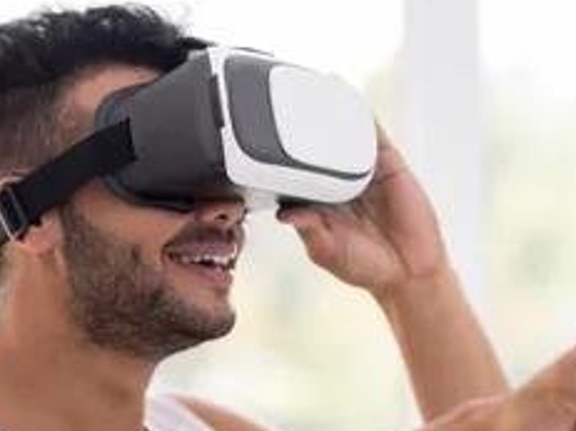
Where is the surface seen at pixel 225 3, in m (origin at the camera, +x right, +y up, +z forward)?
(-0.08, 0.29, 2.44)

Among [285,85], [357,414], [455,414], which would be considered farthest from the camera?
[357,414]

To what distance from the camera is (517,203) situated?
8.14ft

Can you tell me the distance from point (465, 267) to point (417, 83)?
25cm

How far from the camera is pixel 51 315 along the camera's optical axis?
178 cm

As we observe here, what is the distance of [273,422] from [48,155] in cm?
81

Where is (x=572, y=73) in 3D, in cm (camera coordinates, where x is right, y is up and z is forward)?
(39, 20, 250)

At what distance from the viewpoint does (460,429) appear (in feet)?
3.93

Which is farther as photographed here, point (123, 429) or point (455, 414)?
point (123, 429)

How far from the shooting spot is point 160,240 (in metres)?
1.70

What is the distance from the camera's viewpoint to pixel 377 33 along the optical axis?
8.01 ft

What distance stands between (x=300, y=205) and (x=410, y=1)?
678 mm

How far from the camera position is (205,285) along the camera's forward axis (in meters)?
1.72

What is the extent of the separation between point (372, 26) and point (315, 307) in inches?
15.3

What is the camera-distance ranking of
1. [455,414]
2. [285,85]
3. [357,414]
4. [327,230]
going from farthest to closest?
1. [357,414]
2. [327,230]
3. [285,85]
4. [455,414]

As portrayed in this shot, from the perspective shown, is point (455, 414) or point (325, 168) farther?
point (325, 168)

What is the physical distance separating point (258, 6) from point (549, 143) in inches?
17.5

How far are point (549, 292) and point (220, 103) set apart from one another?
3.43ft

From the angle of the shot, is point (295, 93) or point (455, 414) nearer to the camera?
point (455, 414)

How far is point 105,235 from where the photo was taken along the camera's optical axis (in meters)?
1.71

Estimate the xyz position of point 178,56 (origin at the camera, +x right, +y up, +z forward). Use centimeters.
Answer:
(-11, 16, 182)

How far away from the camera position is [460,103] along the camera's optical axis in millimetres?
2388

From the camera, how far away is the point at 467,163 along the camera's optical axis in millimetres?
2392
